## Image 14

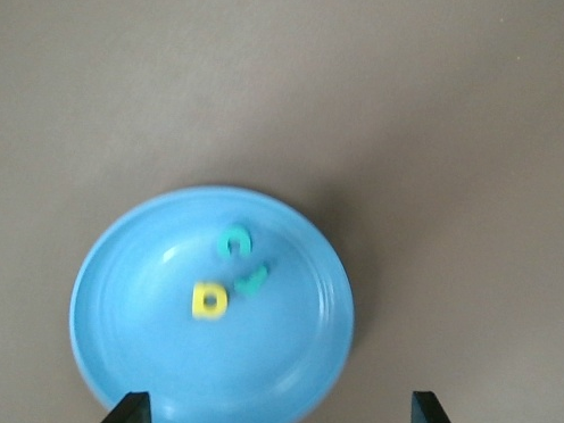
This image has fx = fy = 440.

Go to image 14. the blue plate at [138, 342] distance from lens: 0.327 m
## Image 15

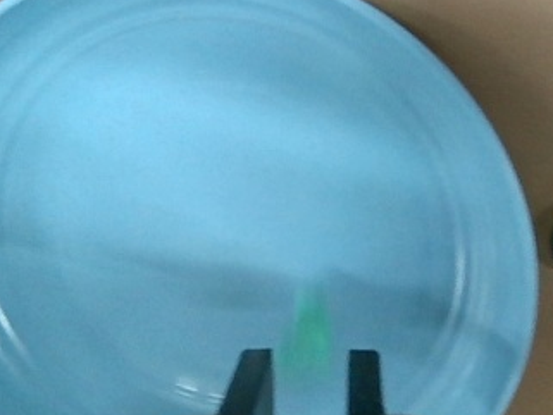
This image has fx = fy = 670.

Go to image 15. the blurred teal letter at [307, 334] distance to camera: 0.229 m
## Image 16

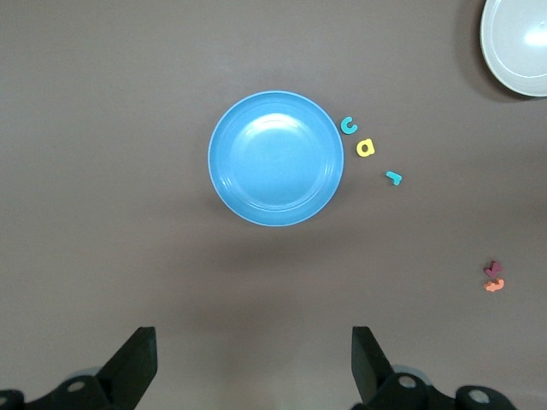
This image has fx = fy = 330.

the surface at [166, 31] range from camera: 0.461 m
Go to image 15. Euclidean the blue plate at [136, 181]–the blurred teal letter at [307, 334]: 0.076 m
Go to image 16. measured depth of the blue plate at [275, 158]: 0.501 m
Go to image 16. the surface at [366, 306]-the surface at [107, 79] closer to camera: The surface at [107, 79]
